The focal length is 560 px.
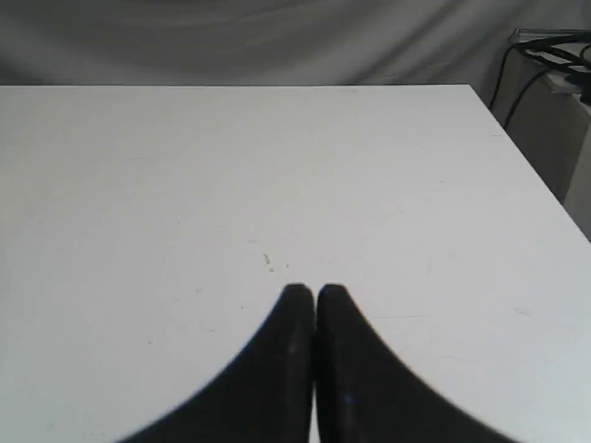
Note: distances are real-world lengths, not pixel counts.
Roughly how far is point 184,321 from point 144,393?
0.184ft

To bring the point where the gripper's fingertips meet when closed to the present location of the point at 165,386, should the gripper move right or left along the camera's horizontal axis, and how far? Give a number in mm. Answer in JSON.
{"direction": "left", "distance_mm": 79}

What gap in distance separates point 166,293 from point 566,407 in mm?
261

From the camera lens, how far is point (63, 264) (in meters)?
0.417

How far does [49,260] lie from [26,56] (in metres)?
0.878

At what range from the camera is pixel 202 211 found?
1.553 ft

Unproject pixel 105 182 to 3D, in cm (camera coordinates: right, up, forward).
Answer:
(-16.9, 3.5, 50.5)

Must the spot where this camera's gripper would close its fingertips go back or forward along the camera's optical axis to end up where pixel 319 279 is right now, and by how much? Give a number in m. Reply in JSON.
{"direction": "forward", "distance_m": 0.286}

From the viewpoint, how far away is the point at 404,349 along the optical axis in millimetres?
357

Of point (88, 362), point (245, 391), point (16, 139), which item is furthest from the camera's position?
point (16, 139)

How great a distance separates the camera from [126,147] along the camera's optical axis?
55.8cm

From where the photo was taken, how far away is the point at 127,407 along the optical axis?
0.323 m

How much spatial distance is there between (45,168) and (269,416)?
512mm

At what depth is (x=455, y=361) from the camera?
1.149 ft

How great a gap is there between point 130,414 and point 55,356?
0.218ft

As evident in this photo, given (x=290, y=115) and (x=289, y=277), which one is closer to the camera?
(x=289, y=277)

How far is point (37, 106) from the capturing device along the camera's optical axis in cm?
62.6

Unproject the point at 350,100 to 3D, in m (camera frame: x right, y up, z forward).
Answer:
(0.066, 0.145, 0.662)

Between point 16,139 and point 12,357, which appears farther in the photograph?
point 16,139

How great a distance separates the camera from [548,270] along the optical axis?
0.422 metres

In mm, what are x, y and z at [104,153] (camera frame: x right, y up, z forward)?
(-184, 66, 548)

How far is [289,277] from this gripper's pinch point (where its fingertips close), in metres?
0.288

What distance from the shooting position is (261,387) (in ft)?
0.250

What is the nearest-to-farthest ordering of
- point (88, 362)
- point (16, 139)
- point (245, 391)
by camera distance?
point (245, 391) → point (88, 362) → point (16, 139)

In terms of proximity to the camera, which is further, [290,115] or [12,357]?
[290,115]

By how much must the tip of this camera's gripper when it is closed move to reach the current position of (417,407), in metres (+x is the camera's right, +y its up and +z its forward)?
(0.011, 0.000, -0.051)

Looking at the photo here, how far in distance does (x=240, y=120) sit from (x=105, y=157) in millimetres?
148
